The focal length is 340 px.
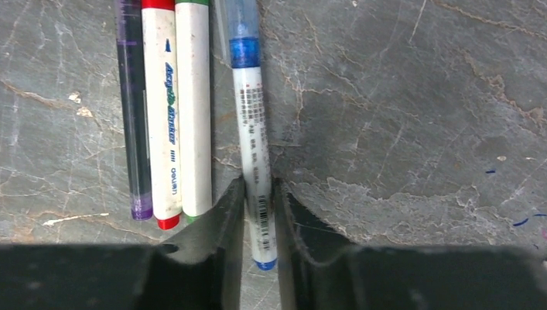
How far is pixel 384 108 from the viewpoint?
0.143m

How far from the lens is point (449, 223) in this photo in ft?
0.524

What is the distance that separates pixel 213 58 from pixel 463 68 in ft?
0.338

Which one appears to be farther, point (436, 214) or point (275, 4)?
point (436, 214)

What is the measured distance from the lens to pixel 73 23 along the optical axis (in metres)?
0.131

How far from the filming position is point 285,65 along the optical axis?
0.450 ft

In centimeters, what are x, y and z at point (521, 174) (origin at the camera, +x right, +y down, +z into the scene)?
(11.1, 0.9, 15.3)

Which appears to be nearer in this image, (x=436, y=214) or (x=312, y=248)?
(x=312, y=248)

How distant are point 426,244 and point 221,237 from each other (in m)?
0.121

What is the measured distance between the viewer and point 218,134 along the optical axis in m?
0.145

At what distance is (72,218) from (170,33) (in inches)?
3.98

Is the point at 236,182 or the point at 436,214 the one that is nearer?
the point at 236,182

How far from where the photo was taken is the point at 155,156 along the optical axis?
0.139 metres

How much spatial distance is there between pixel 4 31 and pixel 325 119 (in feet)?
0.453

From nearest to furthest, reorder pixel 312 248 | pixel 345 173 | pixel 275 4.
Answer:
pixel 312 248, pixel 275 4, pixel 345 173

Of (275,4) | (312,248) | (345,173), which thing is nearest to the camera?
(312,248)

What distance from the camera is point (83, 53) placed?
0.135m

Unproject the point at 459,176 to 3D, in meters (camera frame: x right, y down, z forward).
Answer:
(0.083, 0.009, 0.152)

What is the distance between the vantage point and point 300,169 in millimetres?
151

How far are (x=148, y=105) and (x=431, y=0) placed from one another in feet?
0.392

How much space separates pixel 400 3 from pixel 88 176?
0.153 metres

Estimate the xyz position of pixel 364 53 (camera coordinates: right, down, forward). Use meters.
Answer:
(0.037, -0.041, 0.136)

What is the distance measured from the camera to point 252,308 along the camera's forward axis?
17.4cm
